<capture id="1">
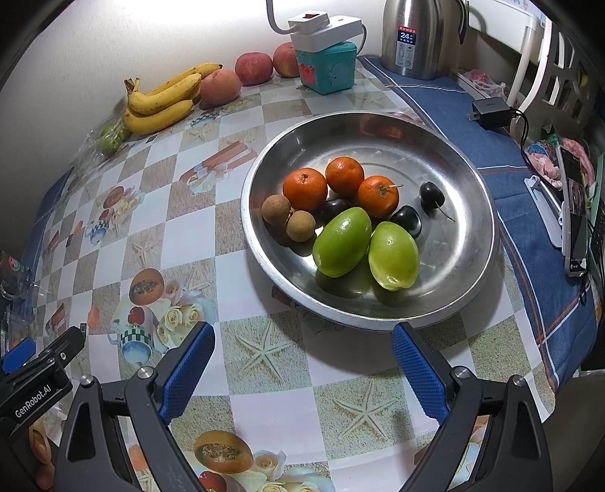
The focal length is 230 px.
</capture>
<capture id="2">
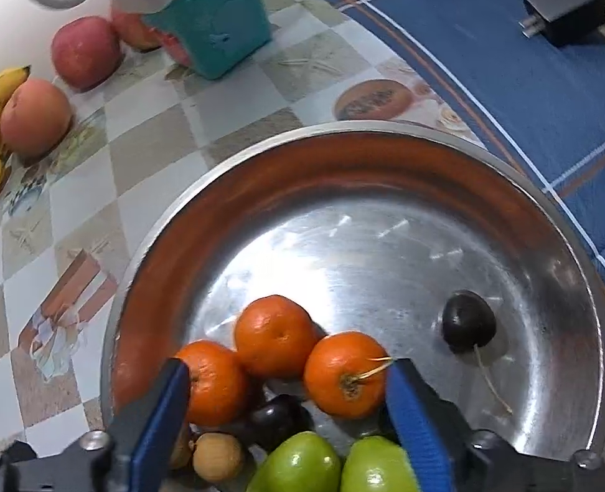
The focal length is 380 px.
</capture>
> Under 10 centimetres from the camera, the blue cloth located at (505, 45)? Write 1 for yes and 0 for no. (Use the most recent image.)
0
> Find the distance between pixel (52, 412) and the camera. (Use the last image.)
around 19.0 centimetres
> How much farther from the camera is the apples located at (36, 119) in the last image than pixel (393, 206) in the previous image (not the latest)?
7.8 centimetres
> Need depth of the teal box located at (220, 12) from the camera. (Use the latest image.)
around 22.5 centimetres
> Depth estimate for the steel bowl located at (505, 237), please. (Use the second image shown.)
around 16.7 centimetres
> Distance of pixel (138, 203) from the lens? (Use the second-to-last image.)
around 24.9 centimetres
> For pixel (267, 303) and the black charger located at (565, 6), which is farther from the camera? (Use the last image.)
the black charger located at (565, 6)
